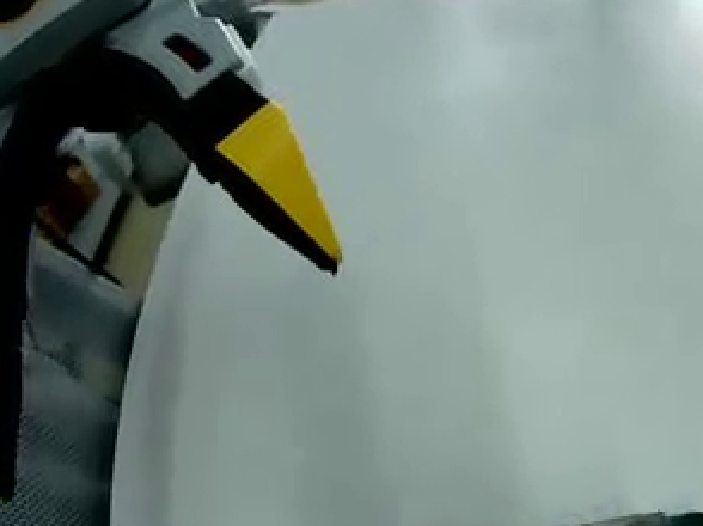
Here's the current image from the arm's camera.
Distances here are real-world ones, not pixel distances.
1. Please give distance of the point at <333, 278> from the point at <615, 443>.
173 millimetres.
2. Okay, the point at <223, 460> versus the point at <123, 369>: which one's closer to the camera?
The point at <223, 460>.
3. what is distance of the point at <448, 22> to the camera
485 millimetres.
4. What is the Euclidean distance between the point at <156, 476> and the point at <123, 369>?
98 millimetres.
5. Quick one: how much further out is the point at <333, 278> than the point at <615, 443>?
107 millimetres.
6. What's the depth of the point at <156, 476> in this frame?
246 millimetres.
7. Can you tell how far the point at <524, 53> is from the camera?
407 millimetres.
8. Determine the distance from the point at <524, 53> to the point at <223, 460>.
387 millimetres.
